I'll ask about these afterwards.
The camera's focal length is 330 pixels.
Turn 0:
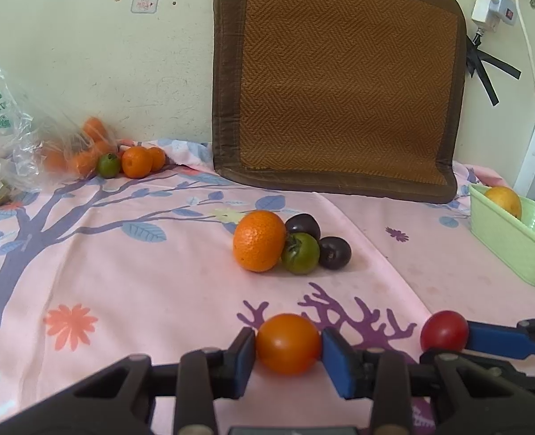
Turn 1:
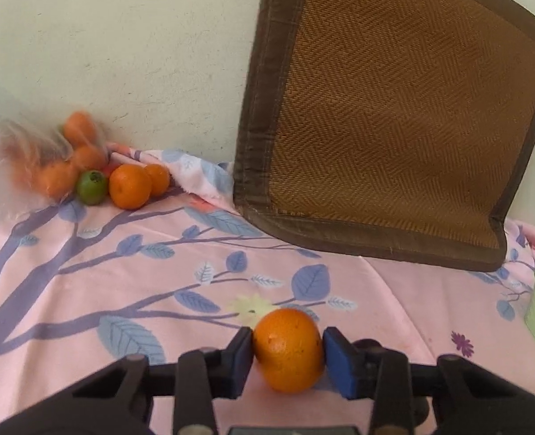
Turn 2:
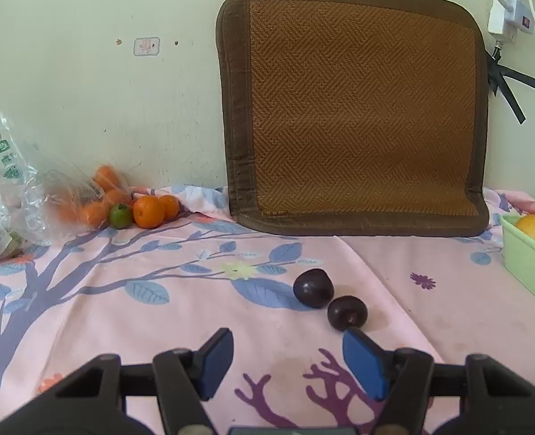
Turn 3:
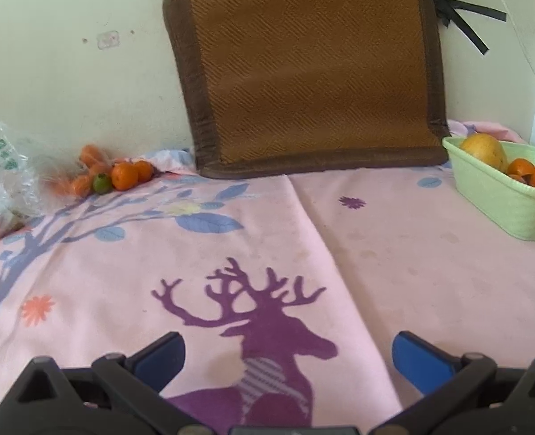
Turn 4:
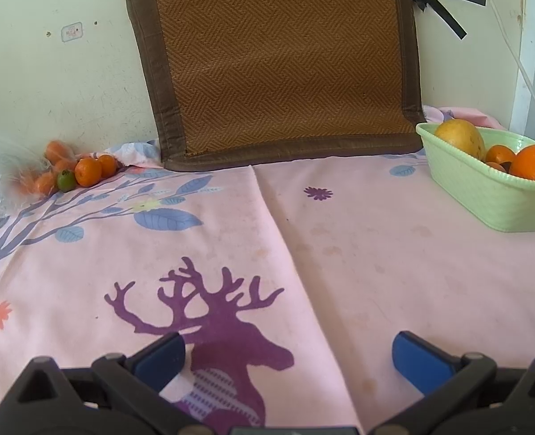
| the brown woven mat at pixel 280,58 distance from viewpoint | 41.3 cm |
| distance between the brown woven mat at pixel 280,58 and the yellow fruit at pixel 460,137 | 25.5 cm |
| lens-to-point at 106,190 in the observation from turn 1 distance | 25.9 cm |
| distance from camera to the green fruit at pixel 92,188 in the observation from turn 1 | 24.8 cm |
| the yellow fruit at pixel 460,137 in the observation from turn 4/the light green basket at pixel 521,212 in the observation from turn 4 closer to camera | the light green basket |
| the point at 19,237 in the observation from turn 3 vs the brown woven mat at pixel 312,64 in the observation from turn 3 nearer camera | the point at 19,237 in the observation from turn 3 |
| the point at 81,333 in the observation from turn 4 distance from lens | 16.4 cm |
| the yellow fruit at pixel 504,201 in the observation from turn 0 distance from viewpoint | 31.6 cm |
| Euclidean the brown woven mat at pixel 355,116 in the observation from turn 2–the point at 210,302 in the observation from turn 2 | 30.5 cm |
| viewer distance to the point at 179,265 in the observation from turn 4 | 21.6 cm |
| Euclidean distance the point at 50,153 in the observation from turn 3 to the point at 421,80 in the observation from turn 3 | 55.4 cm |
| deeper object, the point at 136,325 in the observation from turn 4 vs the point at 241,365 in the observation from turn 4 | the point at 136,325 in the observation from turn 4 |
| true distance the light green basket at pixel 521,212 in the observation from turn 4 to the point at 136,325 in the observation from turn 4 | 28.3 cm |
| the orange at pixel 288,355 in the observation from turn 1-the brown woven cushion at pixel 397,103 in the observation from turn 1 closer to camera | the orange |
